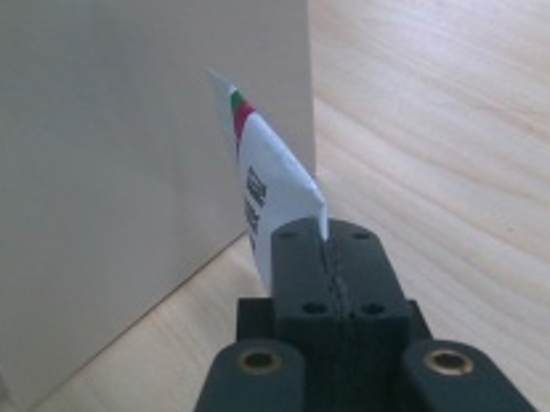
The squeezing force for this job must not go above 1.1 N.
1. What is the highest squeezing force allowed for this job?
The highest squeezing force allowed is 1.1 N.
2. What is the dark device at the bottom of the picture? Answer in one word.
Gripper
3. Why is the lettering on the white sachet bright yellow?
The lettering isn't yellow; it is dark.
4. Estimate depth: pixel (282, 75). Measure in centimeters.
16.7
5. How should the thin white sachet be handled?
Hold it gently by its edge so it doesn't crumple or tear.
